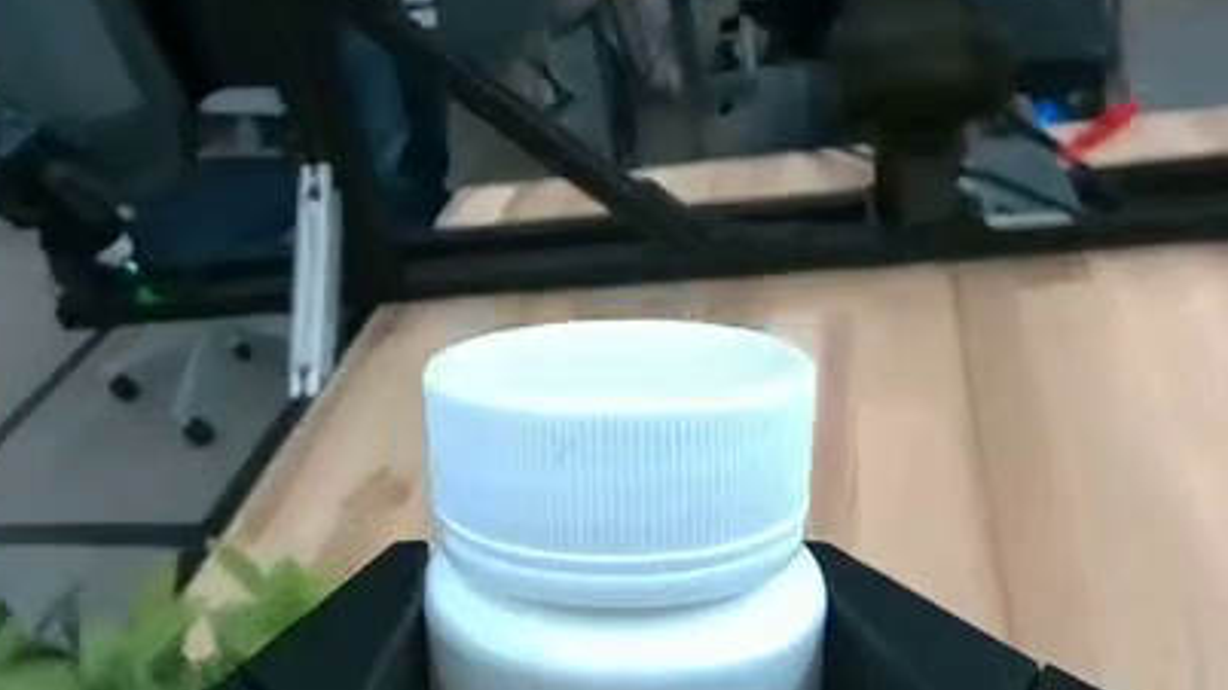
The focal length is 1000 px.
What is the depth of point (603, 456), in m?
0.074
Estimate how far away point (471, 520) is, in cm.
8.0
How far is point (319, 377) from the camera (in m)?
0.623
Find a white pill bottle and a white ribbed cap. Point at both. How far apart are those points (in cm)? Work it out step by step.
White pill bottle: pixel (627, 602), depth ≈ 7.7 cm
White ribbed cap: pixel (621, 432), depth ≈ 7.4 cm
Offset across the image ≈ 1.3 cm
Depth offset = 7.7 - 7.4 = 0.3 cm
Straight-line distance = sqrt(offset across the image^2 + depth offset^2) = sqrt(1.3^2 + 0.3^2) = 1.3 cm
